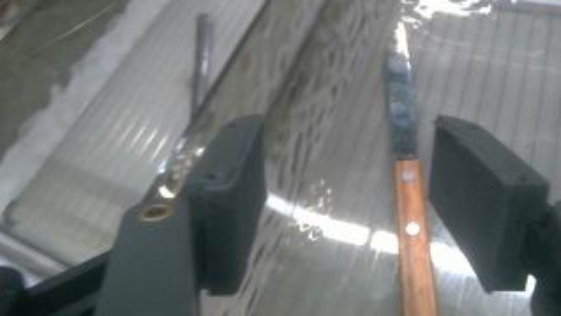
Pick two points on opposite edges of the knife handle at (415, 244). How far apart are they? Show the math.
Physical size ≈ 1.4 cm
Edges: (399, 246), (429, 244)
Apparent size = √((429 − 399)² + (246 − 244)²) = 30 px
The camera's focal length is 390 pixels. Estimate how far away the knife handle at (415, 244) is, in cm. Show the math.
Depth = focal length × physical size ÷ apparent size = 390 × 1.4 ÷ 30 = 18.2 cm
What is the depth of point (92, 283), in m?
0.062
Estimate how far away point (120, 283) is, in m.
0.051
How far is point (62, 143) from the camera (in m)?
0.264
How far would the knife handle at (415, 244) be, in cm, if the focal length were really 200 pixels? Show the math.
Depth = focal length × physical size ÷ apparent size = 200 × 1.4 ÷ 30 = 9.3 cm
